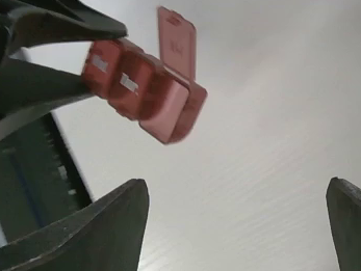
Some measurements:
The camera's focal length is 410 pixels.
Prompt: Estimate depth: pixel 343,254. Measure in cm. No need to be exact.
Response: ~12 cm

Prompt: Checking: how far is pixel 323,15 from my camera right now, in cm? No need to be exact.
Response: ~32 cm

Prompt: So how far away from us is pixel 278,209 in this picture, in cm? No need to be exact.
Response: ~34 cm

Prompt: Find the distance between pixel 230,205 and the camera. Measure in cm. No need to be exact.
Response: ~36 cm

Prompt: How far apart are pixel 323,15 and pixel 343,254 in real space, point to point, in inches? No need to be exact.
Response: ~10 in

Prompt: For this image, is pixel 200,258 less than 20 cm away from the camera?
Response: No

